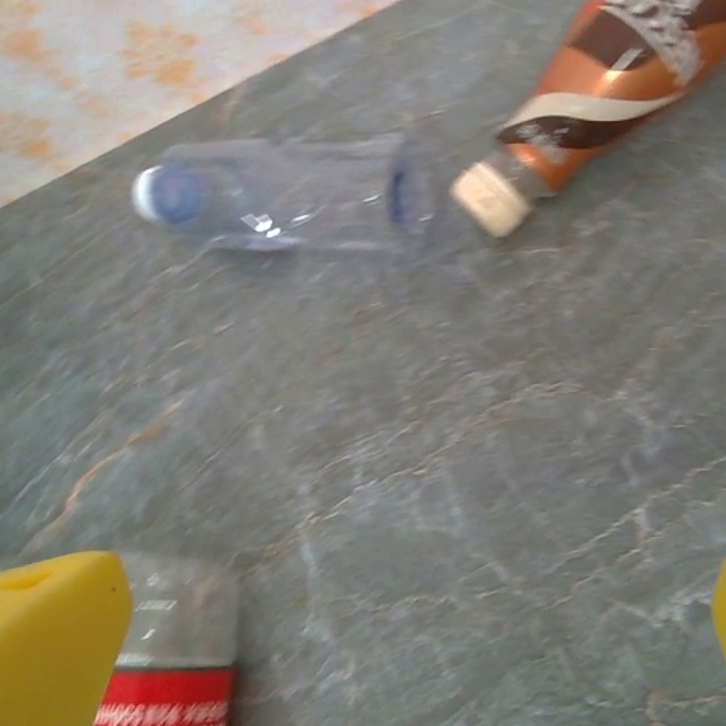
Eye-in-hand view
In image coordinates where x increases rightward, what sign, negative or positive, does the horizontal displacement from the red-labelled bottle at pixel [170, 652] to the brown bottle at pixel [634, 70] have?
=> Positive.
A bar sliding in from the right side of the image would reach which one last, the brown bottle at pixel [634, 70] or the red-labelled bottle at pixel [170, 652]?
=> The red-labelled bottle.
